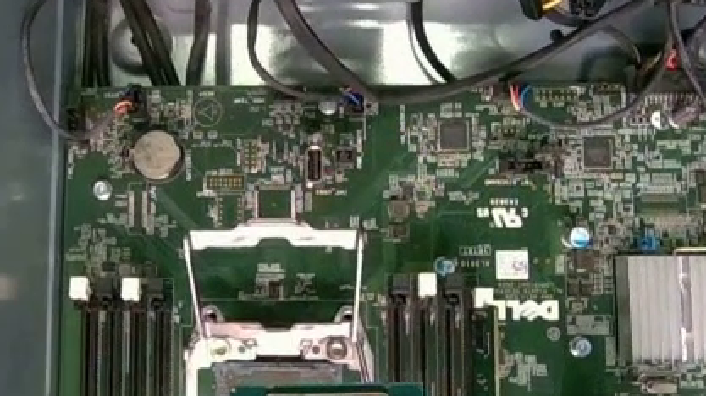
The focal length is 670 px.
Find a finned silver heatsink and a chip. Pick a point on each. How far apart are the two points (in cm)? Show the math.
Finned silver heatsink: pixel (678, 302), depth ≈ 25.6 cm
Chip: pixel (452, 129), depth ≈ 27.7 cm
Gap across the image ≈ 10.7 cm
Depth gap = 27.7 − 25.6 = 2.1 cm
Straight-line distance = √(gap across the image² + depth gap²) = √(10.7² + 2.1²) = 10.9 cm
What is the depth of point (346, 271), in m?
0.27
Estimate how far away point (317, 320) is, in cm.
27.2
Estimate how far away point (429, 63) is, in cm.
29.1
